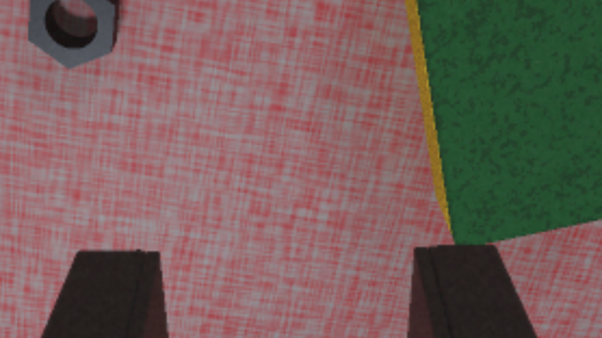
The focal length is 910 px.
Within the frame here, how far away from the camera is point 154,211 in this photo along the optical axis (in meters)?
0.330

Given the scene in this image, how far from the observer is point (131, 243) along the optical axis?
33.5cm

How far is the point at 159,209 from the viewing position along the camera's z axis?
33.0cm

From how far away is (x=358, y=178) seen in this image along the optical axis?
12.94 inches

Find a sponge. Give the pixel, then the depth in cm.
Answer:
(535, 50), 27.3 cm

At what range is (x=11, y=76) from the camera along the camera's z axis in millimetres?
307

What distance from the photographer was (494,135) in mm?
283

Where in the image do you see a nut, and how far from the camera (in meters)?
(57, 35), 0.294 meters
